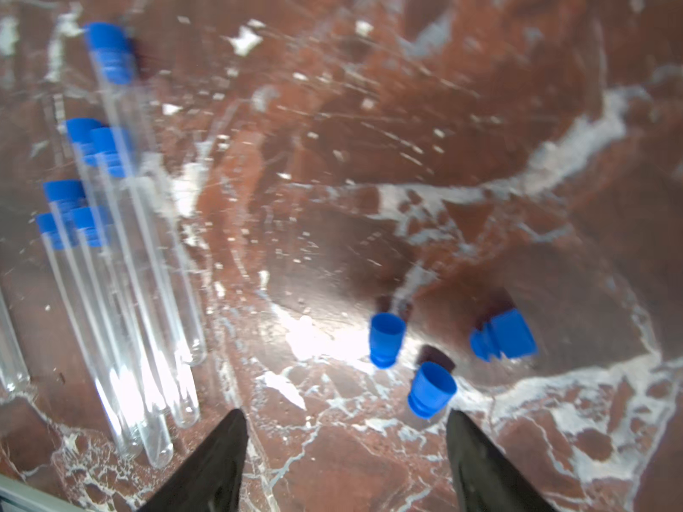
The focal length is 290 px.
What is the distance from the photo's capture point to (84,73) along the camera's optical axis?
0.154 meters

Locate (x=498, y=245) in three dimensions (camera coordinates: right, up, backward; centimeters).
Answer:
(6.1, 0.4, -11.1)

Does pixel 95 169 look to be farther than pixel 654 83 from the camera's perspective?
Yes

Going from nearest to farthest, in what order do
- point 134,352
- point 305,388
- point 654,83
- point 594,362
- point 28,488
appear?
point 654,83, point 594,362, point 305,388, point 134,352, point 28,488

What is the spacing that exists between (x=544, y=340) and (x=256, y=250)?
0.431 feet

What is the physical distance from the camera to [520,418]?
0.402 ft

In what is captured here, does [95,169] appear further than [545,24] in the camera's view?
Yes

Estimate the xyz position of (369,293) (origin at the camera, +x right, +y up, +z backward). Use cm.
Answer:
(1.3, -1.6, -13.2)

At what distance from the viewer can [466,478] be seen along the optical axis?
0.080 meters

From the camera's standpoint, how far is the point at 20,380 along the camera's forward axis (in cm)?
24.1

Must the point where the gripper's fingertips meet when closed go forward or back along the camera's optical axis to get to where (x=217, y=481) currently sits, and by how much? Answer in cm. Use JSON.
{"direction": "back", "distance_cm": 2.0}

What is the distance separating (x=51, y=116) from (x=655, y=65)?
27.7 centimetres

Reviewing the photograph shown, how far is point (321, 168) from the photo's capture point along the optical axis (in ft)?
0.414

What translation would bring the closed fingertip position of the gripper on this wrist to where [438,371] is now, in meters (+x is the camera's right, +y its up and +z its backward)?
(0.041, 0.004, -0.029)

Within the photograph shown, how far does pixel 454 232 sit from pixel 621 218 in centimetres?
5.4

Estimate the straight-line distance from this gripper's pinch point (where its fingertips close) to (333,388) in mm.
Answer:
55

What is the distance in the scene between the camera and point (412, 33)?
0.345ft

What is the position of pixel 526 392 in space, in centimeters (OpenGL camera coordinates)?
(7.8, -5.3, -11.9)

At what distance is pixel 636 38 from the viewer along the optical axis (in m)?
0.088

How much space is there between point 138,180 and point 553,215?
194mm

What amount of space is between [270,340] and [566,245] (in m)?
0.138

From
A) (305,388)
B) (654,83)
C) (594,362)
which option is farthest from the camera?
(305,388)

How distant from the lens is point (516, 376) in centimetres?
11.9

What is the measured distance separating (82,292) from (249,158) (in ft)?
0.503

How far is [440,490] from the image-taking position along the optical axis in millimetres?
142

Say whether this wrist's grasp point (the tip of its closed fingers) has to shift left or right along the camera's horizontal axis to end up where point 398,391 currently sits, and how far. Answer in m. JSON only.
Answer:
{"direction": "right", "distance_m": 0.026}

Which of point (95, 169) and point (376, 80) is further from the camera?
point (95, 169)
